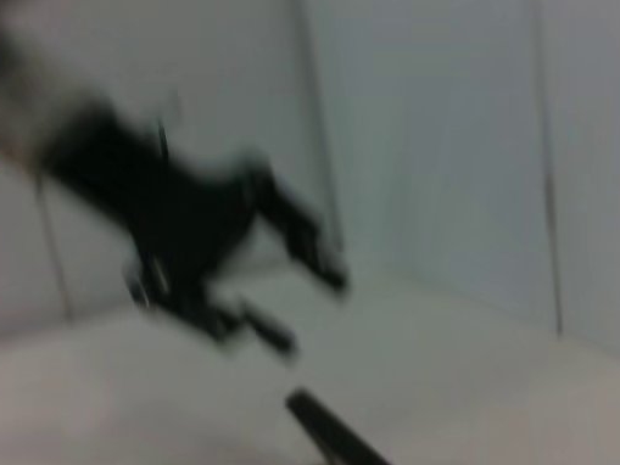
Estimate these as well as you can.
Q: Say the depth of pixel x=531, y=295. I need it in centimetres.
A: About 70.7 cm
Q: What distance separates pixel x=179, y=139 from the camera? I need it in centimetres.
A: About 93.2 cm
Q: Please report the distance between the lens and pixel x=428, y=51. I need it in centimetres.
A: About 74.5 cm
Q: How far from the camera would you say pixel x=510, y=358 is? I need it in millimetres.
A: About 675 mm
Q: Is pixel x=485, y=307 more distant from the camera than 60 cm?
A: Yes
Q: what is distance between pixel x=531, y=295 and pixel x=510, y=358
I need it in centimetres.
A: About 6.9 cm
